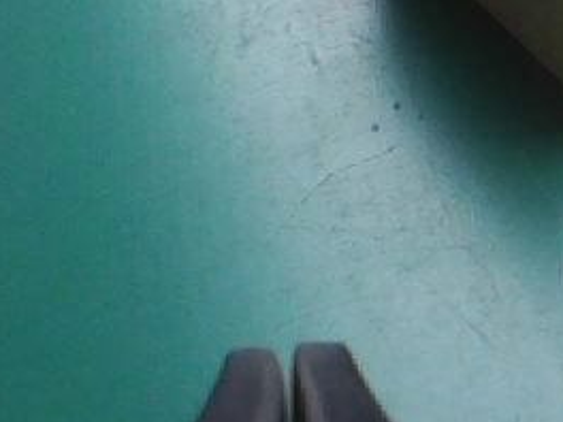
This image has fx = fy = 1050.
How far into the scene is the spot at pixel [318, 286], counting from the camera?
33.6 centimetres.
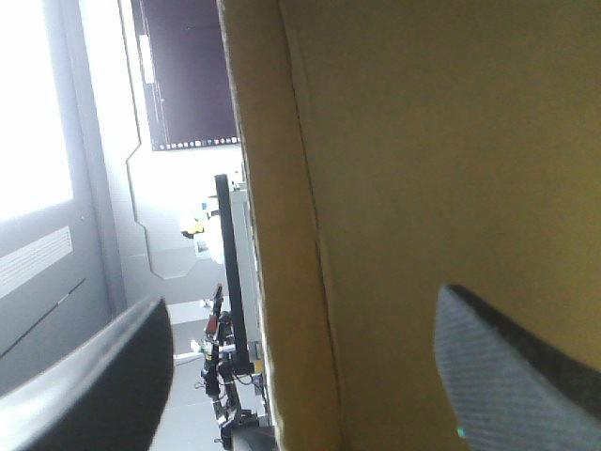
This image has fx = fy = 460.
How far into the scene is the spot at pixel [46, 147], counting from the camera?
433.7 centimetres.
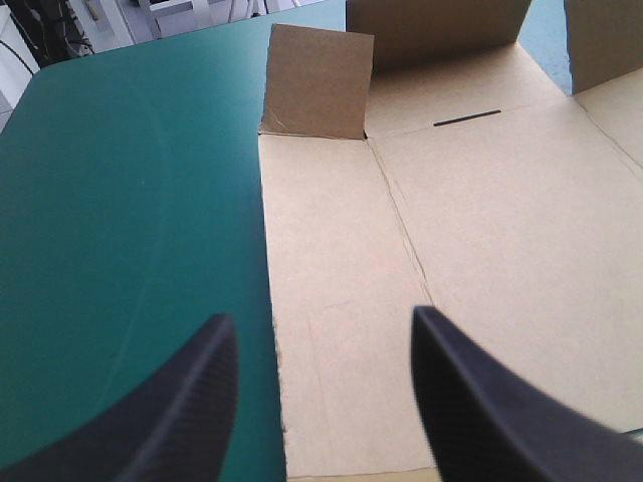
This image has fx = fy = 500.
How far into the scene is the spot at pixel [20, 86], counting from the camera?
153.2 centimetres.
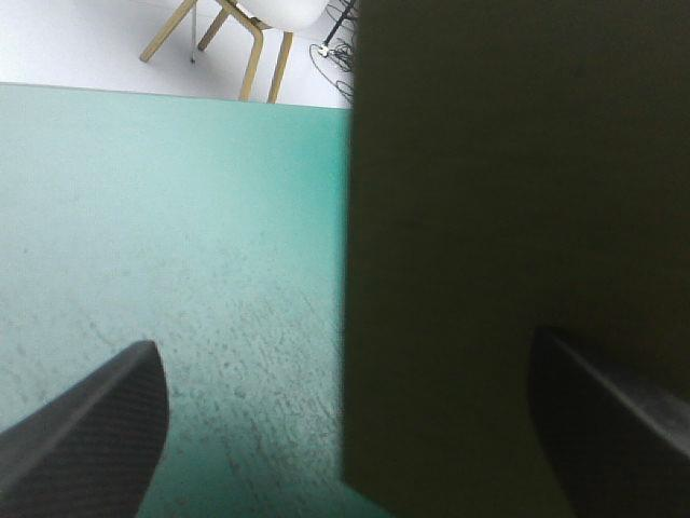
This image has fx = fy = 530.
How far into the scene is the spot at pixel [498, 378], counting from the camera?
13.0 centimetres.
